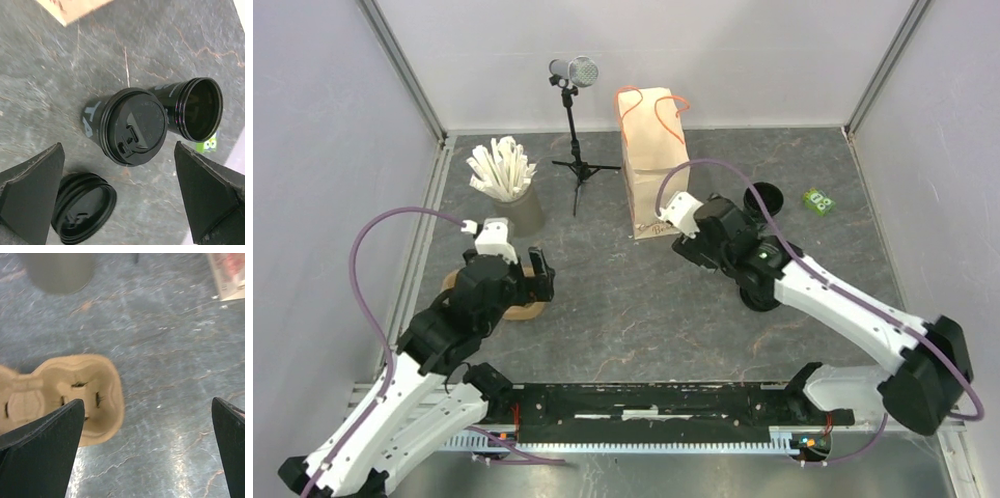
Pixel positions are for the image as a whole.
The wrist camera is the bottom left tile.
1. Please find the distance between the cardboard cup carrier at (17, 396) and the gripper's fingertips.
approx. 7 in
